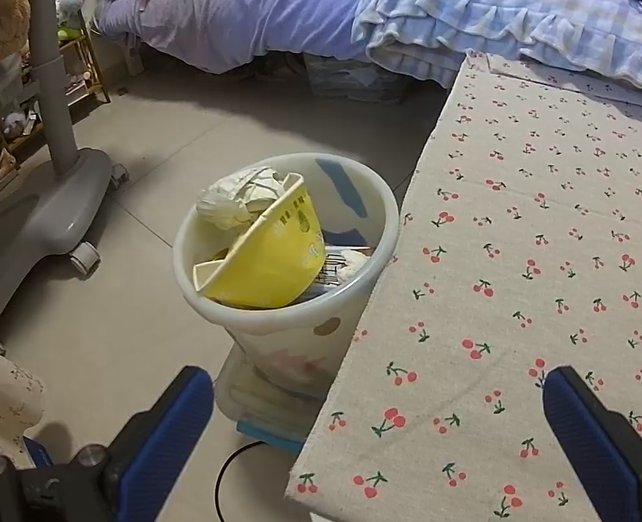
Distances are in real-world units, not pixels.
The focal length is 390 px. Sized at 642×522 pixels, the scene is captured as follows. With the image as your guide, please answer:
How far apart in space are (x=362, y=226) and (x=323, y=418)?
0.735 ft

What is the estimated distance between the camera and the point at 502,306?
0.228 m

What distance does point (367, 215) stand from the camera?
0.364 meters

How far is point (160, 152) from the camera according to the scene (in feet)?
3.306

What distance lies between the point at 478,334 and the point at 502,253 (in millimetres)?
70

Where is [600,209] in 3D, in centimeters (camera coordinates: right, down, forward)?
(23.5, -4.5, 27.1)

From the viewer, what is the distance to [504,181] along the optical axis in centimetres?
30.4

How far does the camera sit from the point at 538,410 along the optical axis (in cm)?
18.1

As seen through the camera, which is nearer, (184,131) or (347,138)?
(347,138)

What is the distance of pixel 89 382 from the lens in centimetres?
57.7

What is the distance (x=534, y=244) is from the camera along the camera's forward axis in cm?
25.7

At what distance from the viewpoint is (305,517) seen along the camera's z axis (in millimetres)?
419

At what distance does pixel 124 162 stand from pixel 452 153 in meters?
0.985

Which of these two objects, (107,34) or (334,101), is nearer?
(334,101)

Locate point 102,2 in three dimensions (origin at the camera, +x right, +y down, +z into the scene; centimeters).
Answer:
(-97.2, -106.5, 120.0)

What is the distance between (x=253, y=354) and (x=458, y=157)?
0.248 metres

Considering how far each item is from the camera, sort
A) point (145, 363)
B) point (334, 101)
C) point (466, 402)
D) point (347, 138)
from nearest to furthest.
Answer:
point (466, 402) → point (145, 363) → point (347, 138) → point (334, 101)

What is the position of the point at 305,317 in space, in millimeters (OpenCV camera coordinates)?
(-10, 36, 250)

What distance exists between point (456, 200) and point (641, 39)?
38.5 centimetres

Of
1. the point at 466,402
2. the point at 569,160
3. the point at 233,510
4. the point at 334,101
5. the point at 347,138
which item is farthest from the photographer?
the point at 334,101

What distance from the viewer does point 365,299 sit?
0.860 feet

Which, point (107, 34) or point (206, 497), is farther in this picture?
point (107, 34)

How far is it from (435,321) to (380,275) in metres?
0.052
